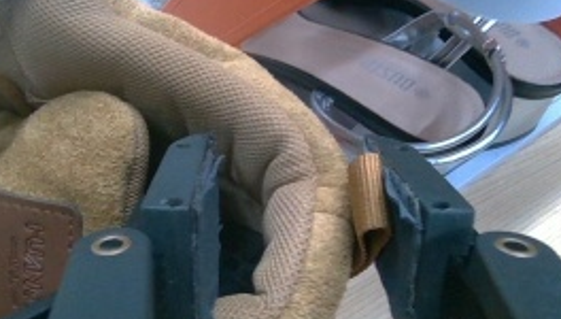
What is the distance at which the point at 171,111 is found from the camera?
115 millimetres

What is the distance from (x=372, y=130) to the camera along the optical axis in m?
0.198

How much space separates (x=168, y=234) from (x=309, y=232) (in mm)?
30

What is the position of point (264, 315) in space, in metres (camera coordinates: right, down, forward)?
(-0.003, 0.029, 0.084)

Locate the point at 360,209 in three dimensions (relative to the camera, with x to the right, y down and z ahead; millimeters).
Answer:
(16, 10, 95)

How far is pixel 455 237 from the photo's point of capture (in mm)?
78

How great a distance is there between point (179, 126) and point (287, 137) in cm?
2.9

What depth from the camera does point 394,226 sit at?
0.090m

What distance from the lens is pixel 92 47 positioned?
0.384 ft

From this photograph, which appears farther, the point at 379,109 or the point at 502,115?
the point at 379,109

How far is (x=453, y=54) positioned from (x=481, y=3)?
0.150 m

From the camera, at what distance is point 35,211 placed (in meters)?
0.115

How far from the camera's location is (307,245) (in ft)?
0.300

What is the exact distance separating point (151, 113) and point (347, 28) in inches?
7.10

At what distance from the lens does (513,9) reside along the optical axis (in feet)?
0.288

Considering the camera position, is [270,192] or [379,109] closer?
[270,192]

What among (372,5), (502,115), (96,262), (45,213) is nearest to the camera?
(96,262)

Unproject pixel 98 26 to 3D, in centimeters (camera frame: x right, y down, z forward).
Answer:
(-4.6, -3.4, 11.6)

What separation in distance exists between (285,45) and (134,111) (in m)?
0.137

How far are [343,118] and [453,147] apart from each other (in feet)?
0.160

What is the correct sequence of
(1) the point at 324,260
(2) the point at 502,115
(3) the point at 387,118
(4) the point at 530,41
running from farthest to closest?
(4) the point at 530,41 → (3) the point at 387,118 → (2) the point at 502,115 → (1) the point at 324,260

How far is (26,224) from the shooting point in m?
0.115
